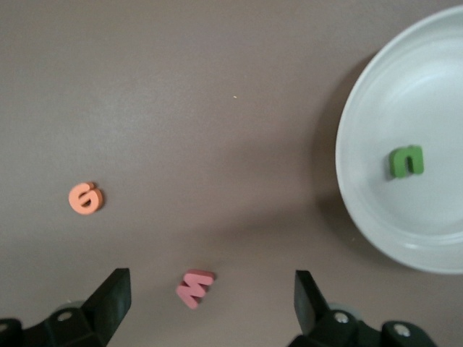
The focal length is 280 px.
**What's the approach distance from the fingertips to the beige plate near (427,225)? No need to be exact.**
Around 7 centimeters to go.

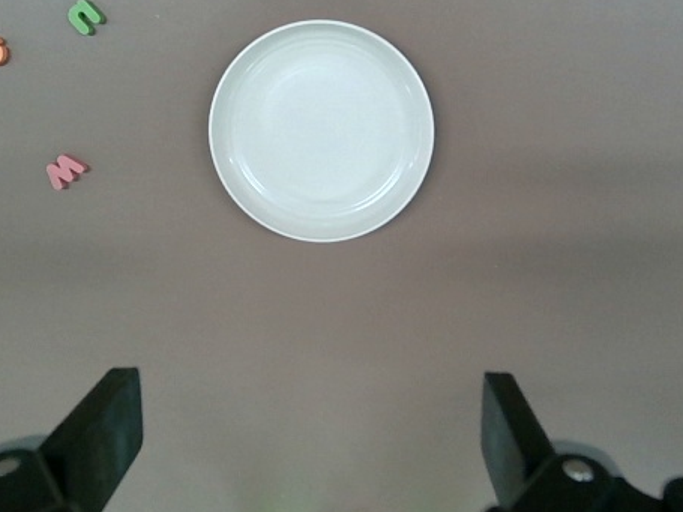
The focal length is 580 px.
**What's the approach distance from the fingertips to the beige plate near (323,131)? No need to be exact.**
Around 38 centimeters to go.

